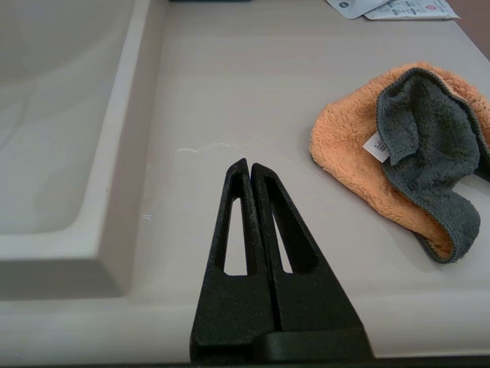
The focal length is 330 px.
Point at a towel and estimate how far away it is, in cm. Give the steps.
Pixel: (446, 137)
Opposite edges: (377, 211), (477, 90)
Span in pixels = √((477 - 377)² + (211 - 90)²) = 157 px
Physical span ≈ 12.2 cm
Depth = focal length × physical span / span in pixels = 330 × 12.2 / 157 = 25.6 cm
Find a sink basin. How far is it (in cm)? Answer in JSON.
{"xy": [17, 73], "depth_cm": 38.7}
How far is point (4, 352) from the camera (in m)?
0.196
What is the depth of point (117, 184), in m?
0.215
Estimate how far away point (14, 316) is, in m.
0.207
